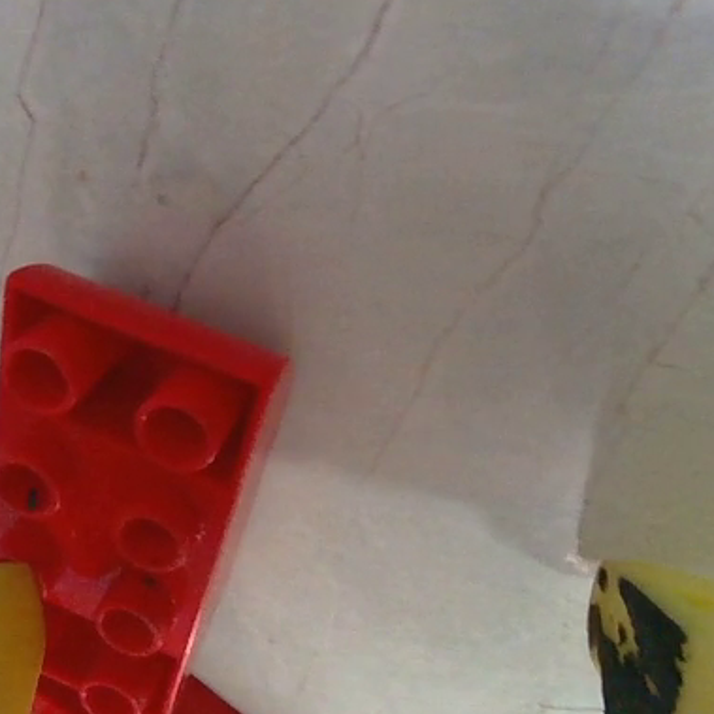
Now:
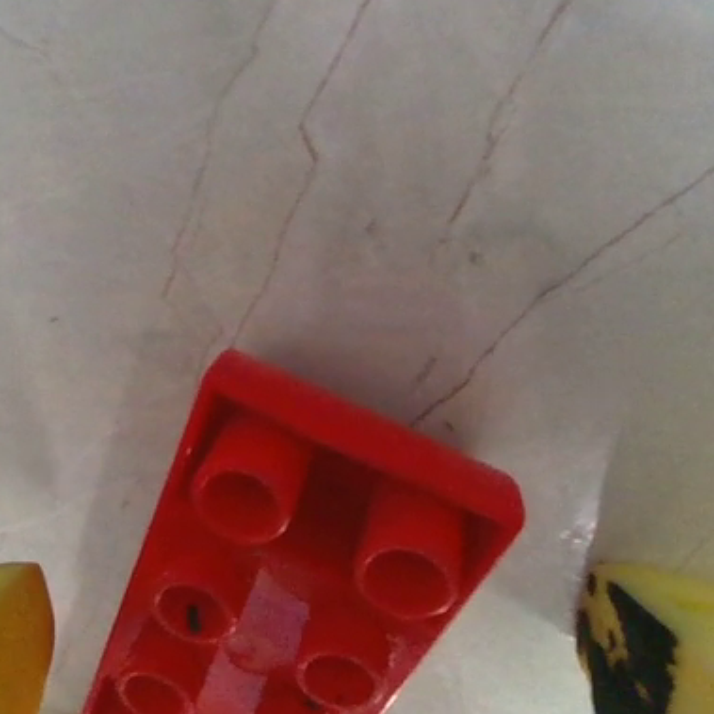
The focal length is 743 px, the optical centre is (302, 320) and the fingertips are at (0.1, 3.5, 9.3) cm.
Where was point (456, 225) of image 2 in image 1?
[143, 171]
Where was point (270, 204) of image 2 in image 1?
[6, 159]
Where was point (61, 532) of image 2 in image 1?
out of view
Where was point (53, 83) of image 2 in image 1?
out of view
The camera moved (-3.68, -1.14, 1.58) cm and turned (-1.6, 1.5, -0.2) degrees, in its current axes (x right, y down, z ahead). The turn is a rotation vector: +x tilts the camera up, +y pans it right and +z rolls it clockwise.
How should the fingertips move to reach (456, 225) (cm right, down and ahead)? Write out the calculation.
In image 1: (143, 171)
Lens distortion: small
With the camera's turn undone = (143, 171) rotated by (1.6, -1.5, 0.2) degrees = (122, 148)
Parallax in x = 122 - 456 = -334 px
Pixels from centre = 122 - 302 = -180 px
Depth = (focal length · move right - pixels from centre · move ahead) / parallax = (743 · (-3.68) - (-180) · 1.58) / (-334) = (-2734.24 - (-284.4)) / (-334) = -2449.84 / (-334) = 7.3 cm
Right of the camera = (x - centre x) · depth / focal length = (456 - 302) · 7.3 / 743 = 1.5 cm
Down from the camera = (y - centre y) · depth / focal length = (225 - 320) · 7.3 / 743 = -0.9 cm
From the fingertips = (right, down, depth) - fingertips = (1.5, -0.9, 7.3) - (0.1, 3.5, 9.3) = (1.4, -4.4, -2.0) cm
Between the fingers? no
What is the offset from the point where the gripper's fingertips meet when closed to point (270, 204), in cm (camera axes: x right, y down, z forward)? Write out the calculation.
In image 1: (6, 159)
Lens distortion: small
With the camera's turn undone = (6, 159) rotated by (1.6, -1.5, 0.2) degrees = (-18, 134)
Parallax in x = -18 - 270 = -288 px
Pixels from centre = -18 - 302 = -320 px
Depth = (focal length · move right - pixels from centre · move ahead) / parallax = (743 · (-3.68) - (-320) · 1.58) / (-288) = (-2734.24 - (-505.6)) / (-288) = -2228.64 / (-288) = 7.7 cm
Right of the camera = (x - centre x) · depth / focal length = (270 - 302) · 7.7 / 743 = -0.3 cm
Down from the camera = (y - centre y) · depth / focal length = (204 - 320) · 7.7 / 743 = -1.2 cm
From the fingertips = (right, down, depth) - fingertips = (-0.3, -1.2, 7.7) - (0.1, 3.5, 9.3) = (-0.4, -4.7, -1.6) cm
Between the fingers? no
